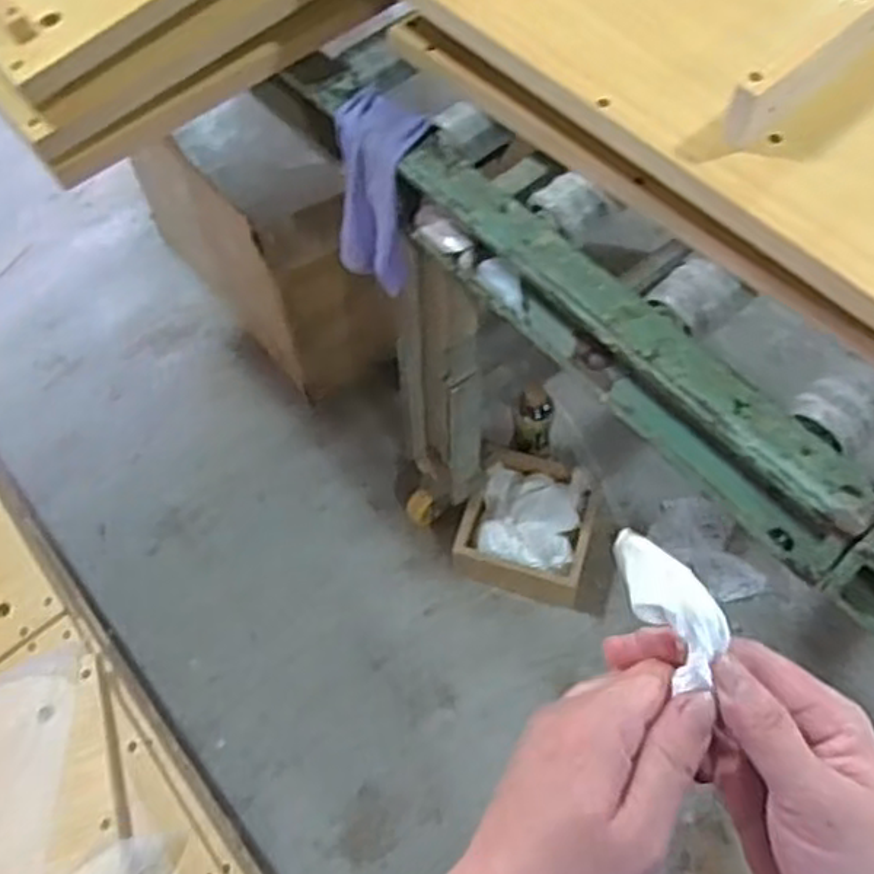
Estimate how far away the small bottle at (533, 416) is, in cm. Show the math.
Edges: (538, 386), (528, 454)
True size ≈ 10.5 cm
Apparent size = sqrt((538 - 528)^2 + (454 - 386)^2) = 69 px
Focal length ≈ 930 px
Distance = focal length * true size / apparent size = 930 * 10.5 / 69 = 141.5 cm
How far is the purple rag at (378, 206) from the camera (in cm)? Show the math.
Edges: (387, 96), (356, 274)
True size ≈ 19.1 cm
Apparent size = sqrt((387 - 356)^2 + (274 - 96)^2) = 181 px
Distance = focal length * true size / apparent size = 930 * 19.1 / 181 = 98.1 cm
